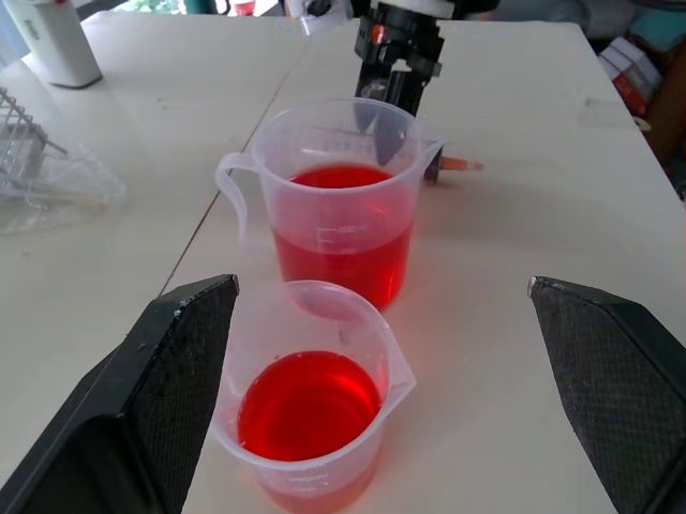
Operator: How far away from the viewer does the point at [3, 422] sit?
Robot: 22.5 cm
Operator: Could you estimate how far the point at [445, 441] is from the camera?
Robot: 21.5 cm
Operator: Which is closest to the camera between the point at [349, 300] and the point at [237, 134]?
Robot: the point at [349, 300]
Operator: Am I right that the point at [10, 185] is closer to the camera than the point at [649, 443], or not?
Robot: no
Operator: What's the range from the camera to the point at [343, 293]?
Robot: 18.3 cm
